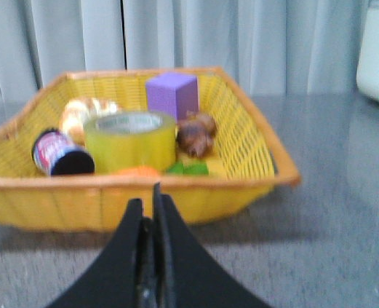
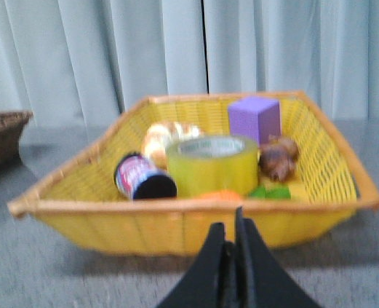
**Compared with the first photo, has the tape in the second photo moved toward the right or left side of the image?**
Right

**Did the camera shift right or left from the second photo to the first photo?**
Right

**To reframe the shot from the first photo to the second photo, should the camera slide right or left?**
Left

